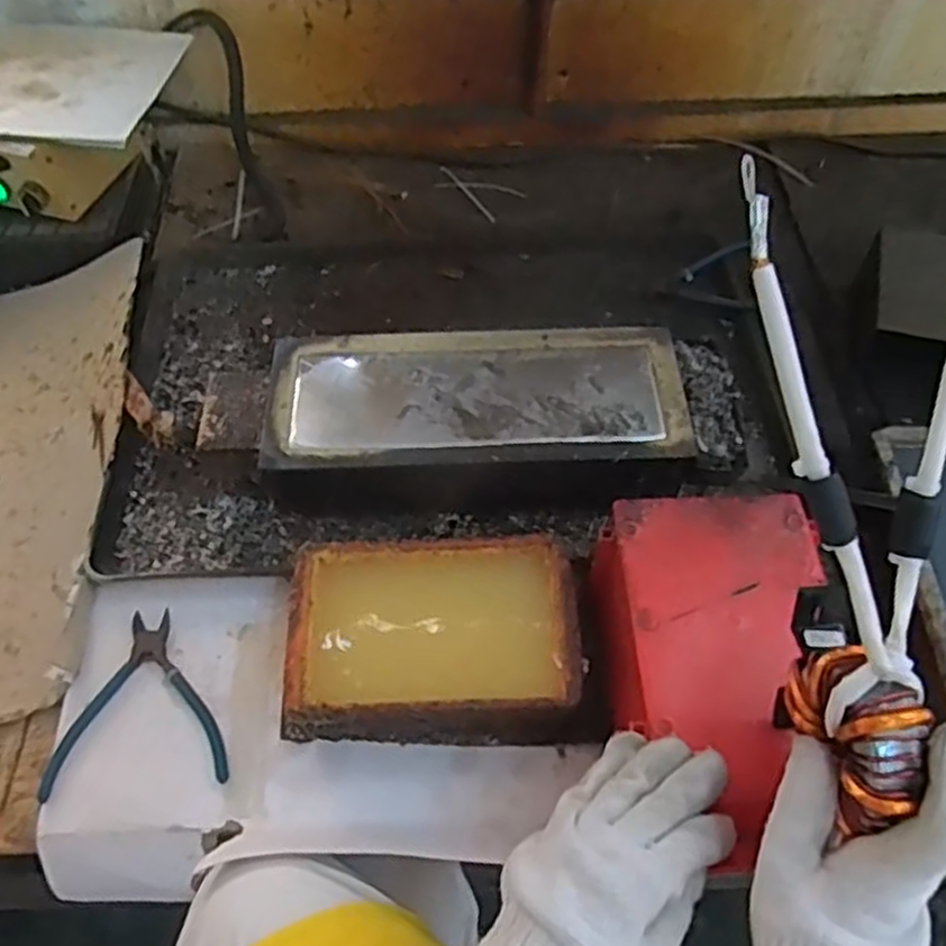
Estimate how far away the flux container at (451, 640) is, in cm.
58.7
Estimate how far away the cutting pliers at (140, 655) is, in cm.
59.8
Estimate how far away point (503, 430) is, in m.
0.65
